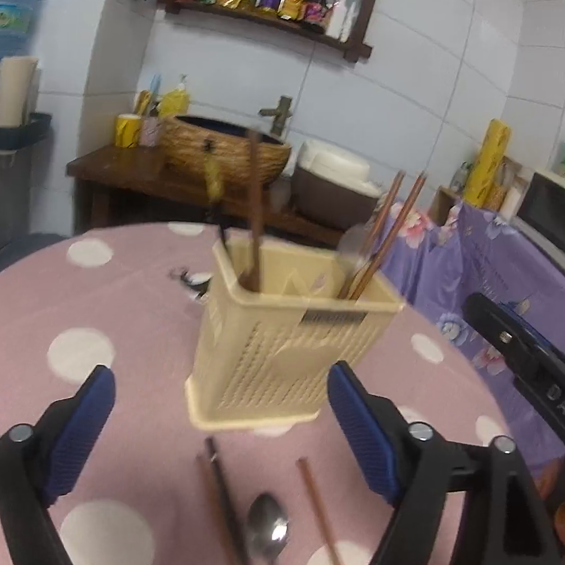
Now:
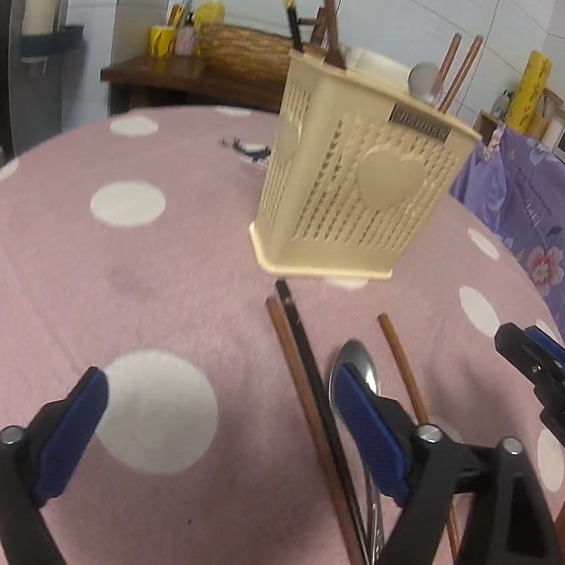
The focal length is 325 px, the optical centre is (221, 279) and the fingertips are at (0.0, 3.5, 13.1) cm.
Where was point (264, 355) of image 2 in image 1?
[192, 503]
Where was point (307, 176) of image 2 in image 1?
[226, 367]
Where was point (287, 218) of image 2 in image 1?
[211, 393]
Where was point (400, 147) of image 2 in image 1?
[312, 339]
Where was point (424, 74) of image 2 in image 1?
[354, 237]
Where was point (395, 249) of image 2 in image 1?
[319, 398]
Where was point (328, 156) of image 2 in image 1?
[244, 353]
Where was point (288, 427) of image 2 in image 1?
[209, 558]
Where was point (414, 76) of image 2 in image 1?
[344, 242]
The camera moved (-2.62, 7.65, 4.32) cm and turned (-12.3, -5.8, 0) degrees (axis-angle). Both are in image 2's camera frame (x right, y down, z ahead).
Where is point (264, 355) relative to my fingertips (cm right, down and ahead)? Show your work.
Match in image 1: (192, 503)
Lens distortion: too large to triangulate
Depth by eye ≈ 19.5 cm
Right of the camera = (x - centre x) · depth / focal length = (264 - 221) · 19.5 / 325 = 2.6 cm
Down from the camera = (y - centre y) · depth / focal length = (355 - 279) · 19.5 / 325 = 4.6 cm
Offset = (right, down, depth) - fingertips = (2.6, 4.6, 19.5) - (0.0, 3.5, 13.1) = (2.6, 1.1, 6.4) cm
If I closed now, would that point be between the fingertips? no
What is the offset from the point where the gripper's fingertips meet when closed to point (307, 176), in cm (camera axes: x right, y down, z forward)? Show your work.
Match in image 1: (226, 367)
Lens distortion: too large to triangulate
Depth by eye ≈ 18.5 cm
Right of the camera ≈ 5.2 cm
Down from the camera ≈ -6.3 cm
Offset = (right, down, depth) - fingertips = (5.2, -6.3, 18.5) - (0.0, 3.5, 13.1) = (5.2, -9.8, 5.4) cm
If I closed now, would that point be between the fingertips? no
